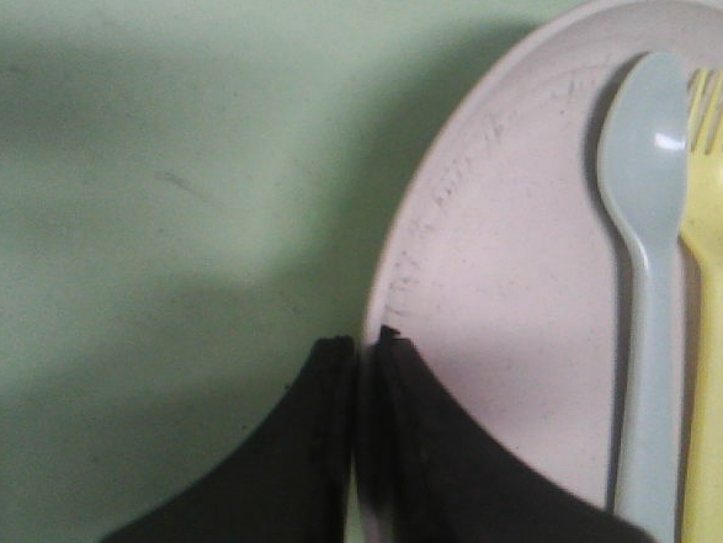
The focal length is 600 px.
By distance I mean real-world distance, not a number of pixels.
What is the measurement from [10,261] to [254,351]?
5.6 centimetres

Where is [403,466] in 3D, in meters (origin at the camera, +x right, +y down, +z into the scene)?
(0.006, 0.026, 0.082)

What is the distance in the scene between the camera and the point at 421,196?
0.149m

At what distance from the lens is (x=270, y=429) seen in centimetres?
8.6

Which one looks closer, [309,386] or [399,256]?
[309,386]

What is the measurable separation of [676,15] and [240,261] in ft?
0.436

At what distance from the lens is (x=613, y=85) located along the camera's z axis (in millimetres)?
179

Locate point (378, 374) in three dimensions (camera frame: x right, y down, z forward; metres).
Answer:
(0.003, 0.019, 0.113)

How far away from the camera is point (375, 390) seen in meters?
0.119

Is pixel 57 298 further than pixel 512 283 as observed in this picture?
No

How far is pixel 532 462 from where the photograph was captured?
175mm

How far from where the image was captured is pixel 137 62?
0.142 meters

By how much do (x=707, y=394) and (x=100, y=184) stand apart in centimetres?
18.6

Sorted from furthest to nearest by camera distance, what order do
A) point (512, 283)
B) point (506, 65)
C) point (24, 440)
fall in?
1. point (512, 283)
2. point (506, 65)
3. point (24, 440)

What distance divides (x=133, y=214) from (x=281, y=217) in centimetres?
3.6

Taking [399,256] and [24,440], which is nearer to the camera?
[24,440]

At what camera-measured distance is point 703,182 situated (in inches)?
7.47

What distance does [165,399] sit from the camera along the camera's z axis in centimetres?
13.8

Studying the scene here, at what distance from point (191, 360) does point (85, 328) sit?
0.024 m

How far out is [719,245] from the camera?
0.631ft

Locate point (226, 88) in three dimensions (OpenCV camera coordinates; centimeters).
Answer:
(-3.5, -4.7, 15.3)

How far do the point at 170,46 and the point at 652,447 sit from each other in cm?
17.9

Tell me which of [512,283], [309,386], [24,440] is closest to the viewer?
[309,386]
